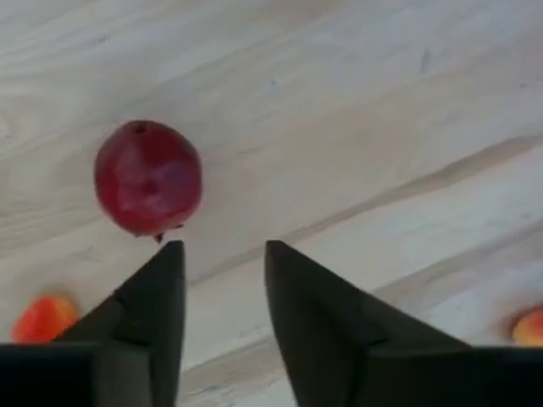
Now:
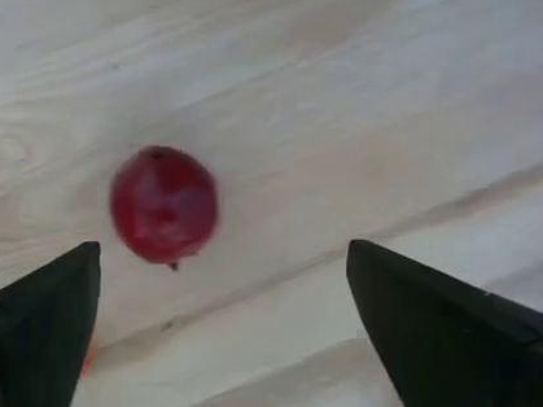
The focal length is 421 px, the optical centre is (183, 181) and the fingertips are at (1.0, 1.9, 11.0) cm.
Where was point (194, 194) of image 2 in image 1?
[178, 167]
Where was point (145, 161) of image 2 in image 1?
[128, 136]
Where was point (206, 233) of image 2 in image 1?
[191, 206]
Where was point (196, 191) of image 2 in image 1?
[180, 164]
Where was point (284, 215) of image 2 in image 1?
[269, 188]
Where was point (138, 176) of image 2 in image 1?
[121, 151]
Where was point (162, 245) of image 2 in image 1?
[146, 218]
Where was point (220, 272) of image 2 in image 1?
[206, 245]
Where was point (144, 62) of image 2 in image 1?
[128, 36]
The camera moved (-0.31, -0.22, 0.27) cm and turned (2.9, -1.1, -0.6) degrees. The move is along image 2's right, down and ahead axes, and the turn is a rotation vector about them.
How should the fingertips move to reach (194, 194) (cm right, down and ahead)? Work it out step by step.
In image 1: (178, 167)
Lens distortion: small
Without the rotation = (178, 167) rotated by (-2.9, 1.1, 0.6) degrees = (186, 188)
Parallax in x = 186 - 194 = -8 px, too small to triangulate
Depth ≈ 16.5 cm
Right of the camera = (x - centre x) · depth / focal length = (194 - 183) · 16.5 / 421 = 0.4 cm
Down from the camera = (y - centre y) · depth / focal length = (194 - 181) · 16.5 / 421 = 0.5 cm
From the fingertips = (right, down, depth) - fingertips = (0.4, 0.5, 16.5) - (1.0, 1.9, 11.0) = (-0.6, -1.4, 5.5) cm
Between the fingers? no
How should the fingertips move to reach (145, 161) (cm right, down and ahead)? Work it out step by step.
In image 1: (128, 136)
Lens distortion: small
Without the rotation = (128, 136) rotated by (-2.9, 1.1, 0.6) degrees = (137, 157)
Parallax in x = 137 - 145 = -8 px, too small to triangulate
Depth ≈ 16.6 cm
Right of the camera = (x - centre x) · depth / focal length = (145 - 183) · 16.6 / 421 = -1.5 cm
Down from the camera = (y - centre y) · depth / focal length = (161 - 181) · 16.6 / 421 = -0.8 cm
From the fingertips = (right, down, depth) - fingertips = (-1.5, -0.8, 16.6) - (1.0, 1.9, 11.0) = (-2.5, -2.7, 5.6) cm
Between the fingers? no
